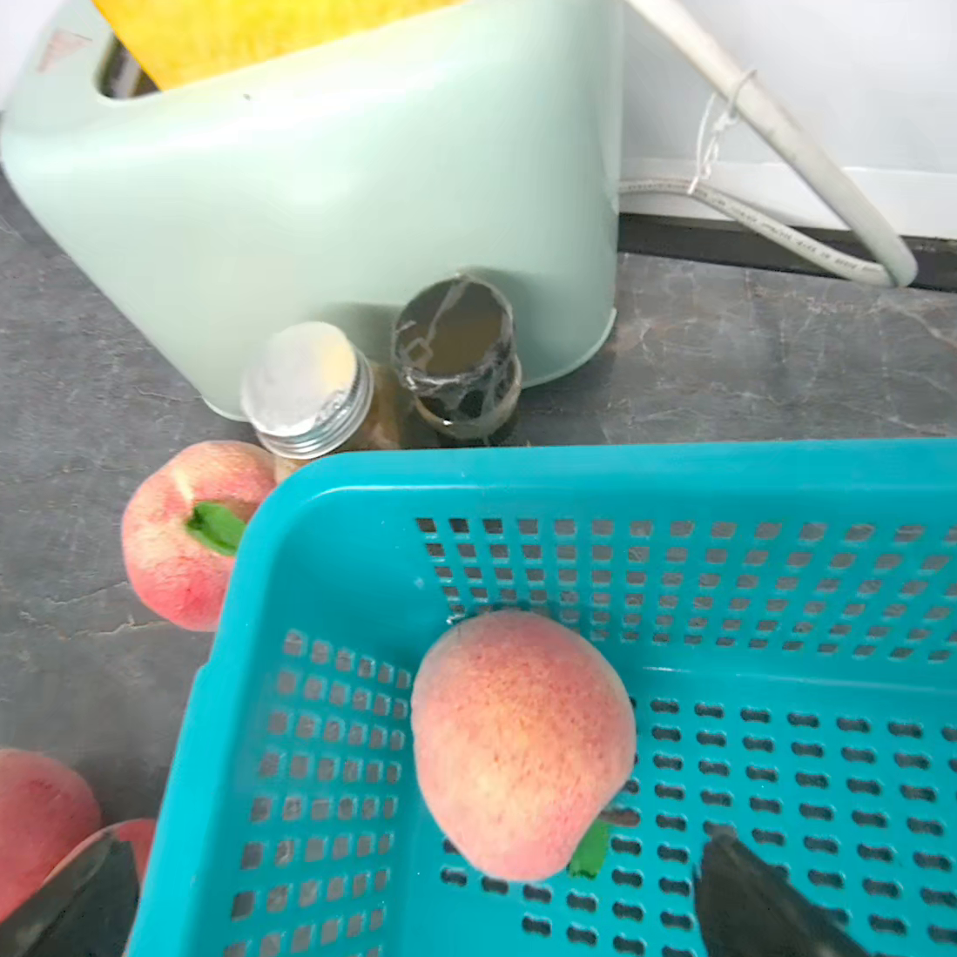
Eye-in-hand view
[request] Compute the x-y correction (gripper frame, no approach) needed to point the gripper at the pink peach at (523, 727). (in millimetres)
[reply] Go 30 mm to the right and 48 mm down.
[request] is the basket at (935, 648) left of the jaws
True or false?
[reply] false
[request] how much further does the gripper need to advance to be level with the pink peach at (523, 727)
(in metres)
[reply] 0.056 m from the fingertips.
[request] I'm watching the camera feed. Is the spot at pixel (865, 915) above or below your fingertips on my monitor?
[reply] The spot at pixel (865, 915) appears below the fingertips in the camera image.
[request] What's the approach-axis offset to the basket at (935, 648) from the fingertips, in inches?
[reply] 3.2 in.
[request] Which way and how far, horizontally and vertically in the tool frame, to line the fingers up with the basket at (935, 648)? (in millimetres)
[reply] The alignment correction needed for the basket at (935, 648) in the gripper's frame is 165 mm to the right and 43 mm down.
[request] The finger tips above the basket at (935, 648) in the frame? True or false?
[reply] False.
